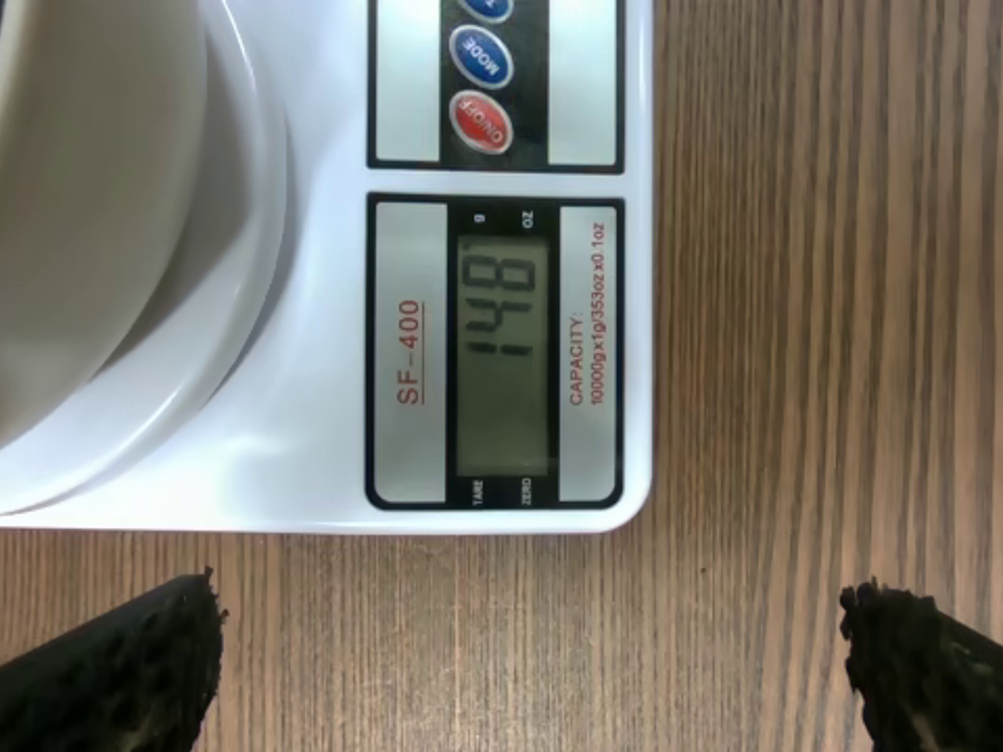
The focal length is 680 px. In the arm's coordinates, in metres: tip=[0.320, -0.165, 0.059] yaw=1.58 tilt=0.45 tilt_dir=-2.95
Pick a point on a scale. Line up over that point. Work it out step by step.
Scale: pixel (510, 521)
Going straight down, the gripper lands at: (568, 529)
Error right in the picture: about -0.012 m
Error up in the picture: about 0.002 m
Picture right, in the arm's axes = (cos(yaw), sin(yaw)) = (cos(1.58), sin(1.58)) = (-0.009, 1.000)
Picture up, in the arm's axes = (-sin(yaw), cos(yaw)) = (-1.000, -0.009)
Move = error right * picture right + error up * picture up = -0.012 * (-0.009, 1.000) + 0.002 * (-1.000, -0.009) = (-0.002, -0.012) m
New position = tip + move = (0.320, -0.165) + (-0.002, -0.012) = (0.318, -0.177) m
Distance to move = sqrt((-0.002)^2 + (-0.012)^2) = 0.012 m
Lined up before the move (within 0.02 m)? 0.012 < 0.02, so yes
